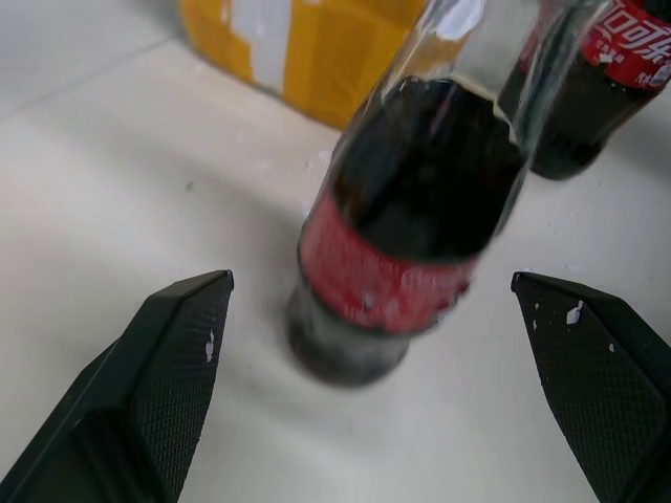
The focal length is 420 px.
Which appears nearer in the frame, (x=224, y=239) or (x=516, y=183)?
(x=516, y=183)

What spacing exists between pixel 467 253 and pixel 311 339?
97 mm

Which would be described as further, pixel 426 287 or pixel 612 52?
pixel 612 52

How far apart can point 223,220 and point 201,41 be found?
13.6 centimetres

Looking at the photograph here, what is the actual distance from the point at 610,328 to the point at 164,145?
0.233 m

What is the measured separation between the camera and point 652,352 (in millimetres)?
63

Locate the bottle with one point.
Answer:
(409,230)

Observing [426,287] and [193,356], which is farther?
[426,287]

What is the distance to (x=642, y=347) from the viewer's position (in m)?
0.064

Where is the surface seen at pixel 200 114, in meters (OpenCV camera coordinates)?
(-0.083, -0.086, 0.255)

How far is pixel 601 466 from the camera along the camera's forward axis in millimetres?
69

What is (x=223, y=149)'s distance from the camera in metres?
0.242

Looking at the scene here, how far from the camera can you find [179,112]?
252 millimetres

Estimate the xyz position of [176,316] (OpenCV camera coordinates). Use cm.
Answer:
(-2.7, 1.1, 7.0)

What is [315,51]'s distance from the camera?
0.754ft

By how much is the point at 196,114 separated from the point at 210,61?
57mm

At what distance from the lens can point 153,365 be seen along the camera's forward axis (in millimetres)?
62

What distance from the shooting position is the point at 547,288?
8.8cm
